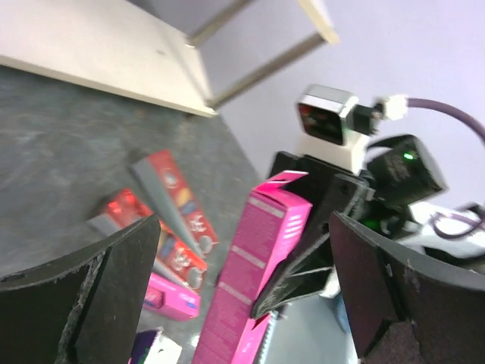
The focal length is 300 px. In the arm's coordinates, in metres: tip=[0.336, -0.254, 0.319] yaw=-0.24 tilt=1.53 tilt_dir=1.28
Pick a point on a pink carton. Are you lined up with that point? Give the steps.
Pink carton: pixel (170, 299)
Going straight down, the gripper lands at: (18, 312)
Error right in the image ≈ 0.170 m
Error up in the image ≈ 0.041 m
Image right, in the arm's axes = (cos(yaw), sin(yaw)) = (cos(-0.24), sin(-0.24)) = (0.971, -0.238)
Image up, in the arm's axes = (-sin(yaw), cos(yaw)) = (0.238, 0.971)
Move = error right * image right + error up * image up = 0.170 * (0.971, -0.238) + 0.041 * (0.238, 0.971) = (0.175, -0.001) m
Goal = tip + move = (0.336, -0.254) + (0.175, -0.001) = (0.511, -0.255) m
Distance to move = sqrt(0.175^2 + (-0.001)^2) = 0.175 m
Lined up (within 0.02 m)? 0.175 >= 0.02, so no
